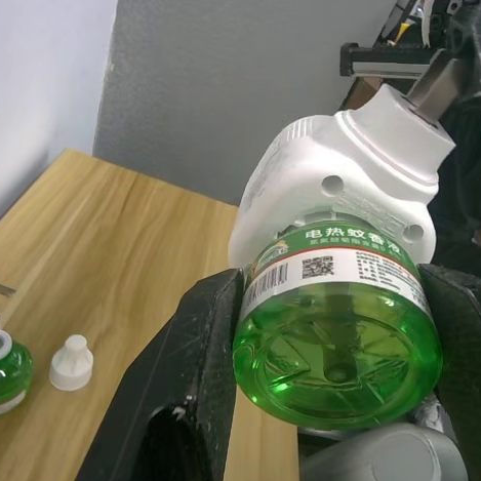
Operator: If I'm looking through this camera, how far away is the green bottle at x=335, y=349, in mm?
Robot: 80
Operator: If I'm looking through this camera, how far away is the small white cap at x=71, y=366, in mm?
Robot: 275
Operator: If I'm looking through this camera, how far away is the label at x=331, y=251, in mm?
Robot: 82
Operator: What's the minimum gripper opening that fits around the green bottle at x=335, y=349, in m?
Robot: 0.038
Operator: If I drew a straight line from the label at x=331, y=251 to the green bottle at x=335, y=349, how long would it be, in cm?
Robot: 1.9
